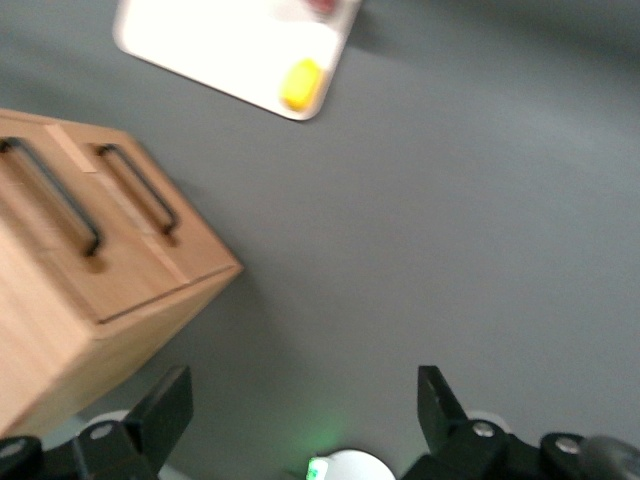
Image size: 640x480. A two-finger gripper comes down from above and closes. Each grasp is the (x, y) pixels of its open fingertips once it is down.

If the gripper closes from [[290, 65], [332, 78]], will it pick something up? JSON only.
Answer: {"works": true}

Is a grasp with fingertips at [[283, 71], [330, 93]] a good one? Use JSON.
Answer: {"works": true}

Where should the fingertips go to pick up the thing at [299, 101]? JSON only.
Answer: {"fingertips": [[288, 68], [325, 101]]}

